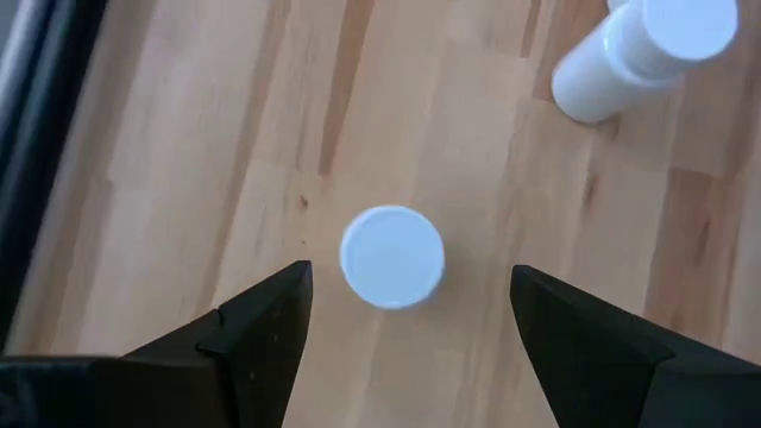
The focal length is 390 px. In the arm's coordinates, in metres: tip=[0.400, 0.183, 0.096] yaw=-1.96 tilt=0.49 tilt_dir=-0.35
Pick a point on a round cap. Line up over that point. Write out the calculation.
Round cap: pixel (392, 245)
Where the gripper would land: (414, 282)
Offset right in the picture ≈ -0.007 m
Offset up in the picture ≈ 0.012 m
Picture right, in the arm's axes = (cos(yaw), sin(yaw)) = (cos(-1.96), sin(-1.96)) = (-0.379, -0.925)
Picture up, in the arm's axes = (-sin(yaw), cos(yaw)) = (0.925, -0.379)
Move = offset right × picture right + offset up × picture up = -0.007 × (-0.379, -0.925) + 0.012 × (0.925, -0.379) = (0.014, 0.002) m
Target = tip + move = (0.400, 0.183) + (0.014, 0.002) = (0.414, 0.185) m
Distance to move = √(0.014² + 0.002²) = 0.014 m
Lined up before the move (within 0.02 m)? 0.014 < 0.02, so yes
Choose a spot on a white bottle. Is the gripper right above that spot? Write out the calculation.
White bottle: pixel (659, 36)
Where the gripper would land: (414, 282)
Offset right in the picture ≈ 0.091 m
Offset up in the picture ≈ 0.088 m
Picture right, in the arm's axes = (cos(yaw), sin(yaw)) = (cos(-1.96), sin(-1.96)) = (-0.379, -0.925)
Picture up, in the arm's axes = (-sin(yaw), cos(yaw)) = (0.925, -0.379)
Move = offset right × picture right + offset up × picture up = 0.091 × (-0.379, -0.925) + 0.088 × (0.925, -0.379) = (0.047, -0.118) m
Target = tip + move = (0.400, 0.183) + (0.047, -0.118) = (0.447, 0.065) m
Distance to move = √(0.047² + (-0.118)²) = 0.127 m
Lined up (within 0.02 m)? 0.127 ≥ 0.02, so no
